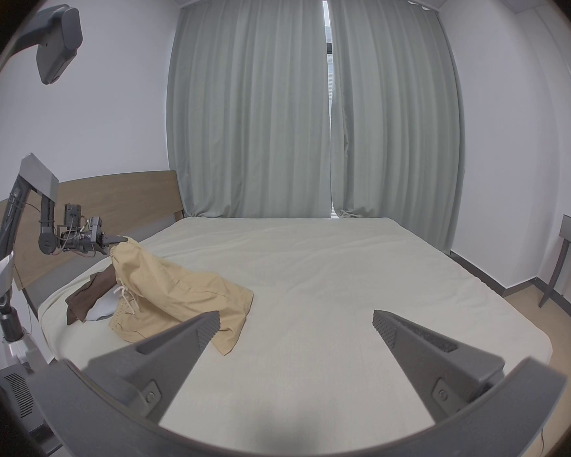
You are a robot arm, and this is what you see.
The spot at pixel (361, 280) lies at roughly 56.0 cm from the camera.
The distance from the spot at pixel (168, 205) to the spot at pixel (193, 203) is 24.7 cm.
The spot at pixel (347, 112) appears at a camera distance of 113.1 cm.
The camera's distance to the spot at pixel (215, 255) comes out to 80.5 cm.
